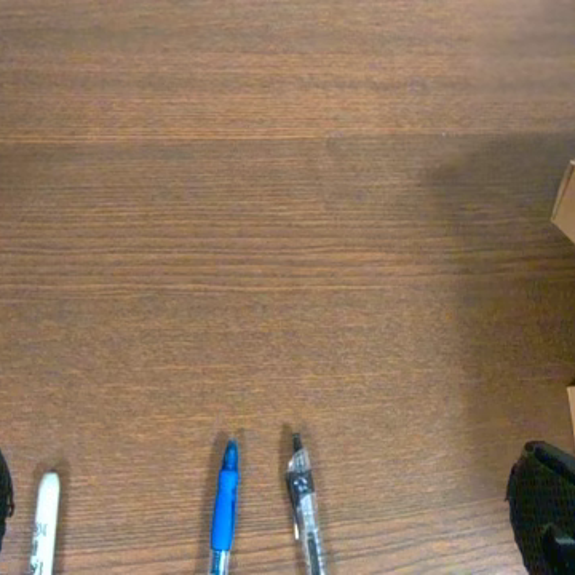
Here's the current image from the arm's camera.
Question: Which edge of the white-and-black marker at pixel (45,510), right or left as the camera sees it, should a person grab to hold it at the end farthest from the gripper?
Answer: Left.

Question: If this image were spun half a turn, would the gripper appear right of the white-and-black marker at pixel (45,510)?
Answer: No.

